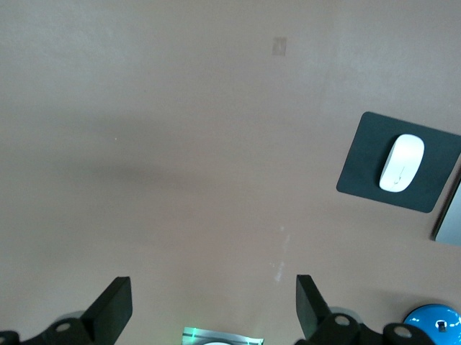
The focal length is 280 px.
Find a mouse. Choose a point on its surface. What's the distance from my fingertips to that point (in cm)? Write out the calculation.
Where the fingertips would meet: pixel (215, 280), depth ≈ 16.4 cm
Mouse: pixel (402, 164), depth ≈ 50.9 cm
Forward = object depth - fingertip depth = 50.9 - 16.4 = 34.5 cm
Right of the fingertips ≈ 32.2 cm
Down from the fingertips ≈ -8.2 cm
Total distance = √(forward² + right² + down²) = √(34.5² + 32.2² + (-8.2)²) = 47.9 cm
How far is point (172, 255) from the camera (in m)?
0.606
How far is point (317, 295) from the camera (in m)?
0.126
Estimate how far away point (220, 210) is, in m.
0.573
